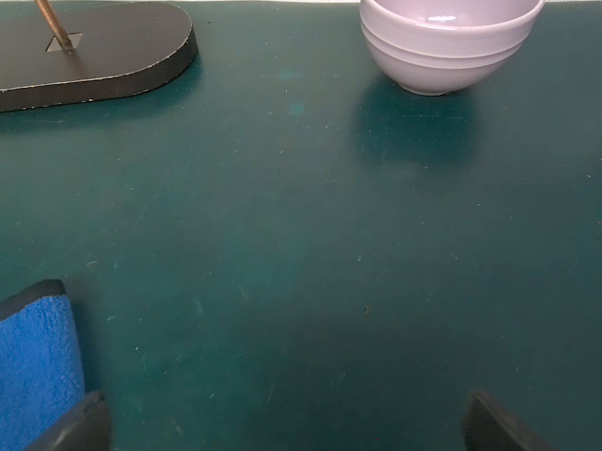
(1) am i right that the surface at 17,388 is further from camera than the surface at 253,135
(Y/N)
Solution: N
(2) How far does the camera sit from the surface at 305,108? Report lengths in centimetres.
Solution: 28.5
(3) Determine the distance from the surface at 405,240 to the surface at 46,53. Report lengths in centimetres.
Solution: 33.7
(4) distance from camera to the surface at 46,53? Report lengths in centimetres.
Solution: 30.0
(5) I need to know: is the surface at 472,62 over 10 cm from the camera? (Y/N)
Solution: Y
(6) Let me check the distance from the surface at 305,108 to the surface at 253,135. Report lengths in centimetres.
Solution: 5.0
